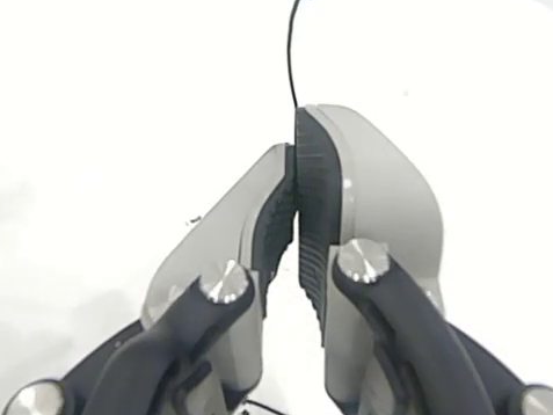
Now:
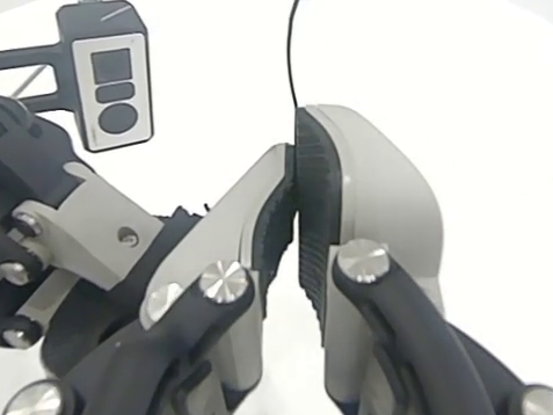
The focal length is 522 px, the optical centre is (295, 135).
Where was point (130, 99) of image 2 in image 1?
moved
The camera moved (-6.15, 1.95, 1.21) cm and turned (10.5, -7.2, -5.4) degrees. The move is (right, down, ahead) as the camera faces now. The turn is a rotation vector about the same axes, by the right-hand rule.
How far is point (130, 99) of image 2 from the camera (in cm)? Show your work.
Match in image 1: it moved, so can't triangulate
Depth ≈ 24.1 cm
